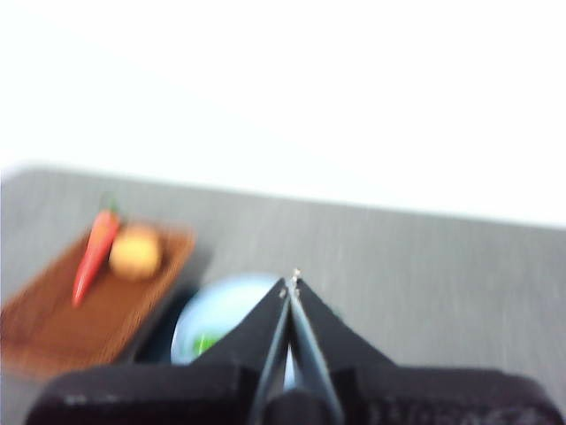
Is the spot at pixel (451,36) nearer the camera than the spot at pixel (220,229), or is it the reverse?
the spot at pixel (451,36)
Depth of the spot at pixel (218,173) from the viewer?
90.0 cm
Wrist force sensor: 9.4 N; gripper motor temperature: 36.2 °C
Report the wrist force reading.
The wrist force reading is 9.4 N.
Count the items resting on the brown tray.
There are two items on the brown tray.
Depth check: which is nearer the camera, the spot at pixel (521,165) or the spot at pixel (545,337)?
the spot at pixel (545,337)
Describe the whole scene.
A dark gripper reaches over a grey surface in front of a plain white background. On the left is a brown tray holding a long red vegetable-like item with a green end and a rounded yellow-orange item. Near the middle, a pale blue dish with something bright green on it is partly hidden by the gripper.
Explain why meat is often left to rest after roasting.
Resting lets the juices settle back through the meat, so less is lost when it is cut.
From this vantage point, how far off is the plate at (220,310)?
59.1 cm
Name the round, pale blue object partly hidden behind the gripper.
A plate or shallow dish.
